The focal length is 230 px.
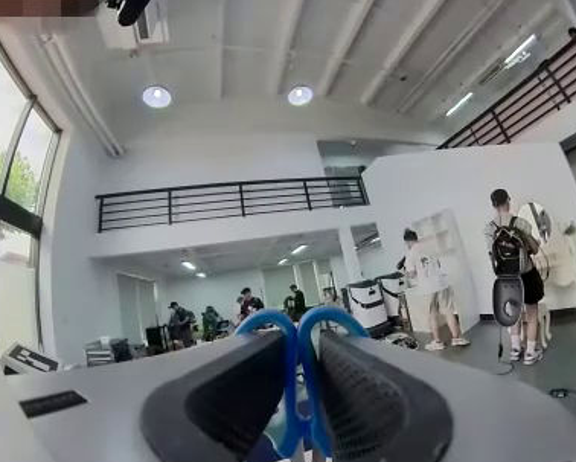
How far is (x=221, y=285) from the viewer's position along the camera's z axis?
809.9 centimetres

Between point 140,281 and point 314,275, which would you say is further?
point 314,275

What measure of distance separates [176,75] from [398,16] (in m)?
5.285

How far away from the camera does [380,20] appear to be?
3.820 m

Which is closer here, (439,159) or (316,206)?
(439,159)

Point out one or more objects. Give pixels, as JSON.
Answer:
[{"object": "scissors", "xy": [296, 352]}]

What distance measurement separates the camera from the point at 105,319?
12.934 ft

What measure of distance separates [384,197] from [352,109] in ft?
10.857

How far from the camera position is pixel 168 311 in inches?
296.68

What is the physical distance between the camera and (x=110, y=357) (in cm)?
265.8

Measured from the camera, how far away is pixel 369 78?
552.4cm

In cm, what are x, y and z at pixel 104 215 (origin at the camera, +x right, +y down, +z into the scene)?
(-386.9, -27.5, 418.4)

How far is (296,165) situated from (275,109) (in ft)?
5.766

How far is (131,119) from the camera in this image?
15.606 feet

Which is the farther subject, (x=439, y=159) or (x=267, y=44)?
(x=267, y=44)

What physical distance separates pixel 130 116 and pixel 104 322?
4724mm

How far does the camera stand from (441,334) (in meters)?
2.881

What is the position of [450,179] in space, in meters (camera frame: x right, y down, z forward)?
(2.662, -0.832, 3.226)
